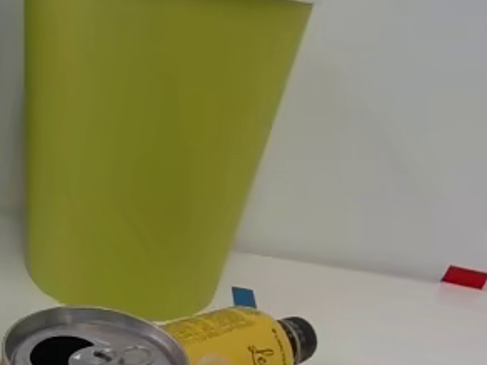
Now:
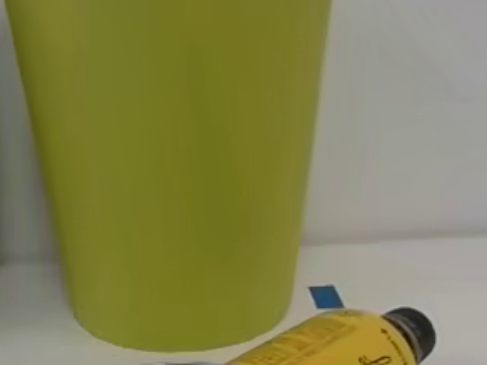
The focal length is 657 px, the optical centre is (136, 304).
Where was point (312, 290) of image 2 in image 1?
[234, 289]
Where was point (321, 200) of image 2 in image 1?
[259, 214]
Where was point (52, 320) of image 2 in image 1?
[7, 269]
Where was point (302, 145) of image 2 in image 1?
[248, 167]
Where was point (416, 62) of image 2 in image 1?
[362, 115]
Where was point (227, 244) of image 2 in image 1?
[169, 235]
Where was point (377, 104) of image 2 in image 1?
[323, 143]
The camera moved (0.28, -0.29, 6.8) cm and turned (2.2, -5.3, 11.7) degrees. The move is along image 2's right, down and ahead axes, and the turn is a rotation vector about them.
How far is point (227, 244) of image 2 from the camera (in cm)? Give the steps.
Same point in image 1: (169, 235)
Lens distortion: small
Corrected for the turn = (169, 235) rotated by (-2.2, 5.3, -11.7) degrees = (218, 248)
Parallax in x = 218 - 227 = -9 px, too small to triangulate
Estimated depth ≈ 37.9 cm
